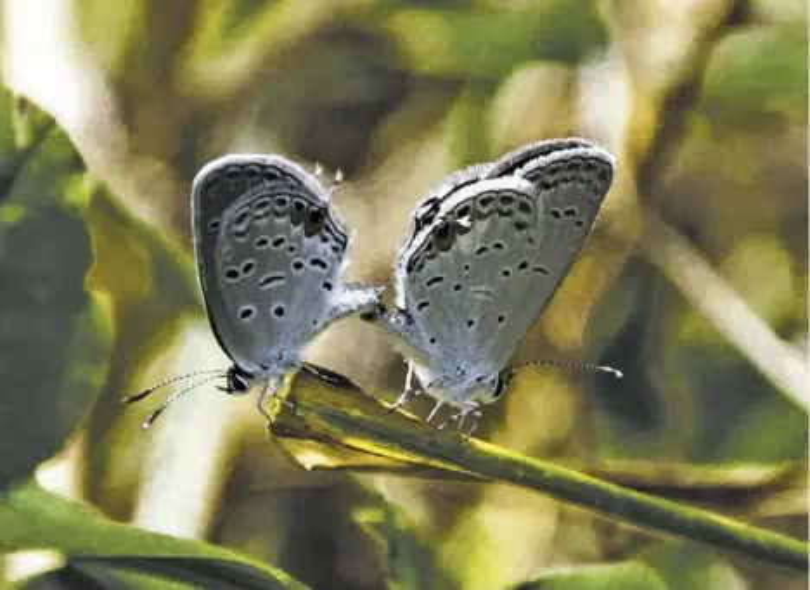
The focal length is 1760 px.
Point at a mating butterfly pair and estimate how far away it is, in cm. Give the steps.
Pixel: (437, 267)
Edge pixels: (201, 288), (582, 243)
Apparent size = √((582 − 201)² + (288 − 243)²) = 384 px
Actual size ≈ 2.0 cm
Distance = focal length × actual size ÷ apparent size = 1760 × 2.0 ÷ 384 = 9.2 cm
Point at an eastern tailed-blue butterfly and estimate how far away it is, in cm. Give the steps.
Pixel: (488, 267)
Edge pixels: (392, 409), (568, 139)
Apparent size = √((568 − 392)² + (409 − 139)²) = 322 px
Actual size ≈ 1.7 cm
Distance = focal length × actual size ÷ apparent size = 1760 × 1.7 ÷ 322 = 9.3 cm
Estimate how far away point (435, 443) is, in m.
0.094
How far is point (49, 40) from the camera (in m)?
0.099
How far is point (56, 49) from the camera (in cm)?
9.9
